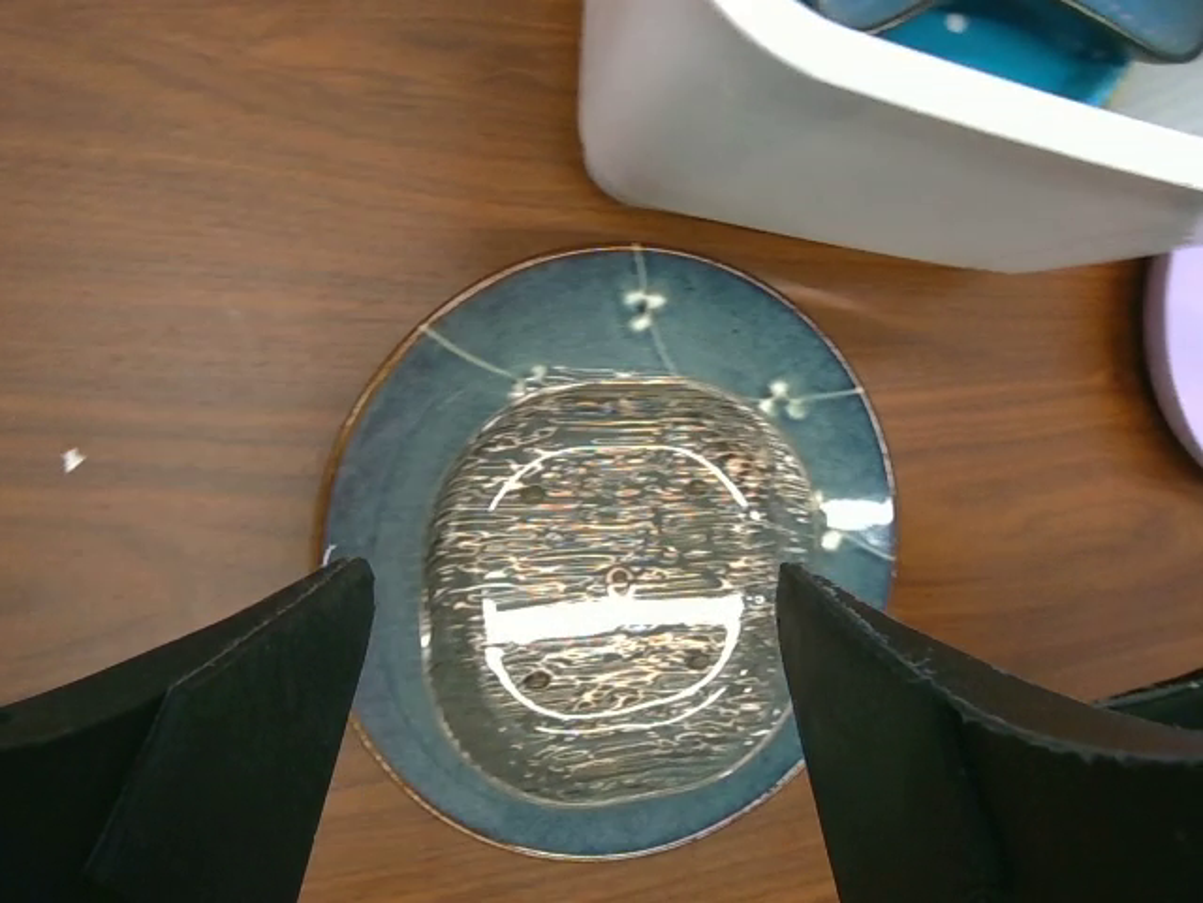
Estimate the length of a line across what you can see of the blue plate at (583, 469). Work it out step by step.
True span ≈ 20.9 cm
Opposite edges: (554, 254), (673, 846)
Span in the image = √((673 − 554)² + (846 − 254)²) = 604 px
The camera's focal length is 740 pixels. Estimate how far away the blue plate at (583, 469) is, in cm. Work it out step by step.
Depth = focal length × true span ÷ span in the image = 740 × 20.9 ÷ 604 = 25.6 cm
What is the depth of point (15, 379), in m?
0.245
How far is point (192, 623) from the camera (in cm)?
26.2
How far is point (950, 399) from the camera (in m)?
0.353
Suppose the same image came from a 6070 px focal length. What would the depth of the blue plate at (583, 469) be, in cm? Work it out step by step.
Depth = focal length × true span ÷ span in the image = 6070 × 20.9 ÷ 604 = 210.0 cm
